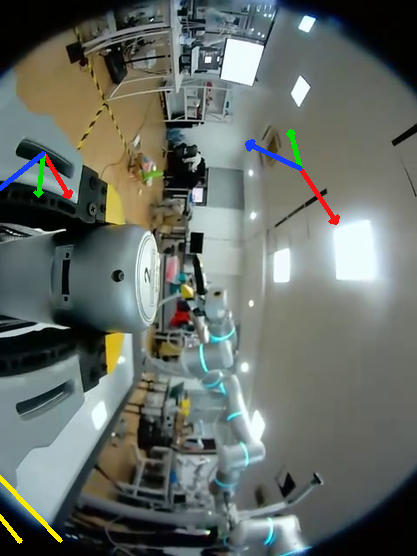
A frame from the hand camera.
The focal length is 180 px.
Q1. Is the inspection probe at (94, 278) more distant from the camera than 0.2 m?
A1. no

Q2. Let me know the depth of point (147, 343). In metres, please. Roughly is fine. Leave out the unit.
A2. 3.7

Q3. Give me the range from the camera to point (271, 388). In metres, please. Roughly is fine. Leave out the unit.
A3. 3.1

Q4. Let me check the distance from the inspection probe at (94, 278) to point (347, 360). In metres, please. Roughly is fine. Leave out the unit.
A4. 2.3

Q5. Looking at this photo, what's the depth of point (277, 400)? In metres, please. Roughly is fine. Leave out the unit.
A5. 2.8

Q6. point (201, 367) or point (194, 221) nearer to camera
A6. point (201, 367)

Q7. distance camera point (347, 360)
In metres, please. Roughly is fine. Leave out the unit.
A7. 1.4

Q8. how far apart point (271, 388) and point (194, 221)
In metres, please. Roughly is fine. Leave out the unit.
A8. 4.5

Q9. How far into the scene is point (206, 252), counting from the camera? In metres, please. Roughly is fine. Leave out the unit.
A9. 5.0

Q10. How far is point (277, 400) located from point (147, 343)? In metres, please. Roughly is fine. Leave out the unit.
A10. 2.9

